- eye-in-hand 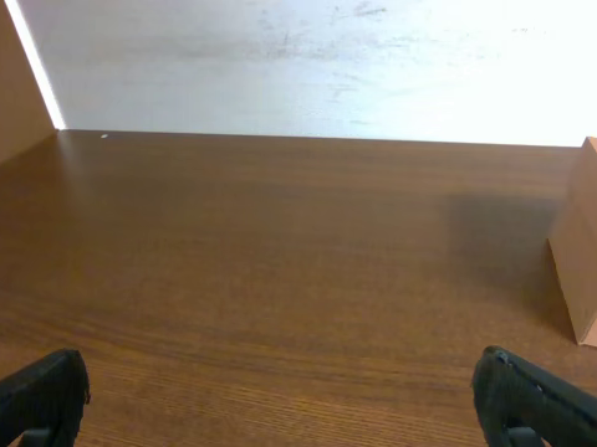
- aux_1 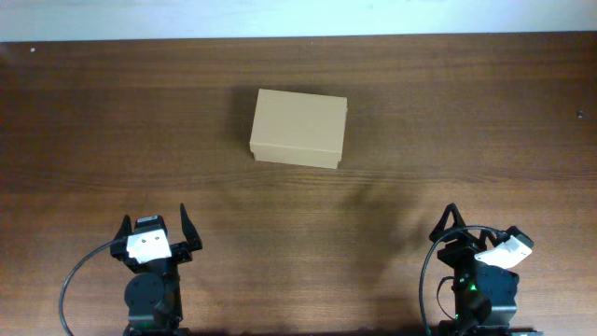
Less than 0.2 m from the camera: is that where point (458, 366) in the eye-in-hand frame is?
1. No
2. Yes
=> 1. No
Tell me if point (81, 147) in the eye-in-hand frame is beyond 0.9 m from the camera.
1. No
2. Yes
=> 1. No
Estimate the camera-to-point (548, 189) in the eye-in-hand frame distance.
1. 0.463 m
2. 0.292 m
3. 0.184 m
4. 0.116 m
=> 1. 0.463 m
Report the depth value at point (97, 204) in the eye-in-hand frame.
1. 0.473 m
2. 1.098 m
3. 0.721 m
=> 1. 0.473 m
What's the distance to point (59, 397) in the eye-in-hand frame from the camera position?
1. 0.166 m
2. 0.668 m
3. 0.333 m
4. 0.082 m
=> 4. 0.082 m
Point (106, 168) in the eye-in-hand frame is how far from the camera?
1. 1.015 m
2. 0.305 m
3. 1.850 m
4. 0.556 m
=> 4. 0.556 m
